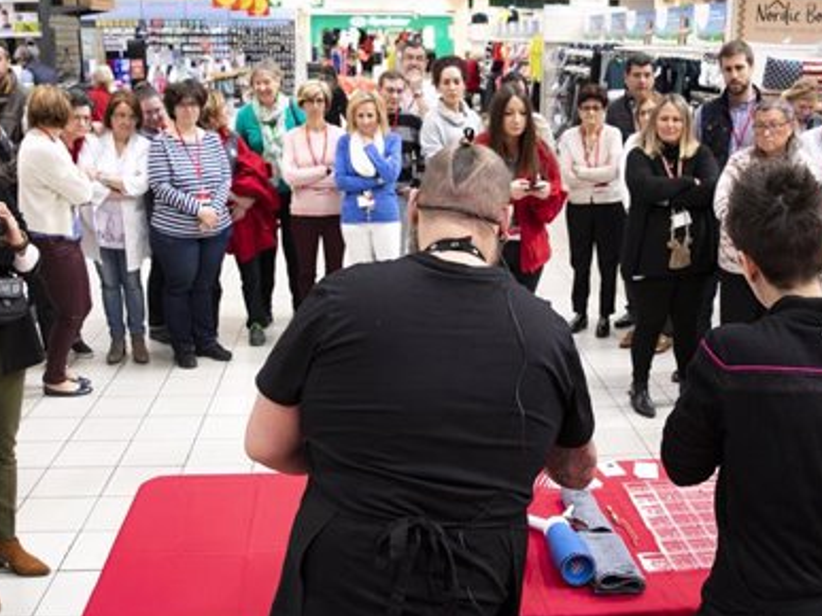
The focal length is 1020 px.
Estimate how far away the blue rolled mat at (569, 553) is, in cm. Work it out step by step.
Edges: (554, 520), (586, 586)
Actual size ≈ 16.0 cm
Apparent size = √((586 - 554)² + (586 - 520)²) = 73 px
Distance = focal length × actual size / apparent size = 1020 × 16.0 / 73 = 223.6 cm
